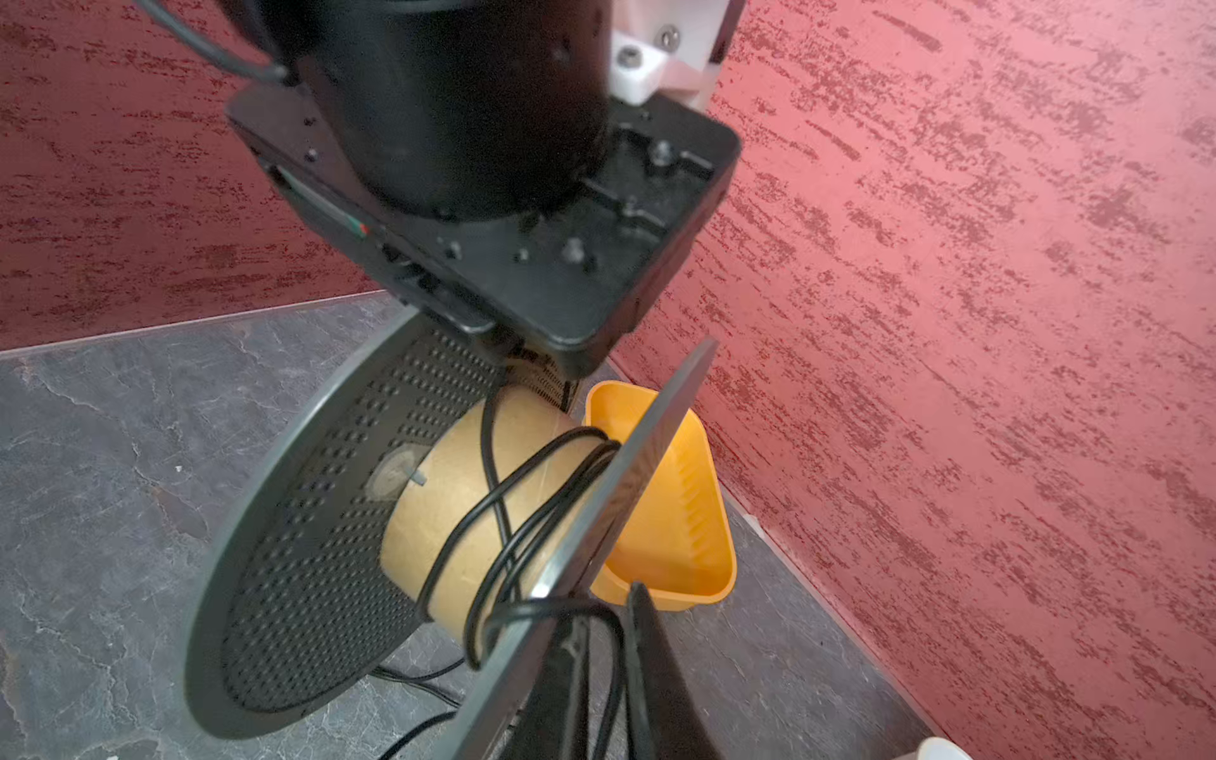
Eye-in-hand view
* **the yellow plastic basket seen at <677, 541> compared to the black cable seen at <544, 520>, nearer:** The black cable
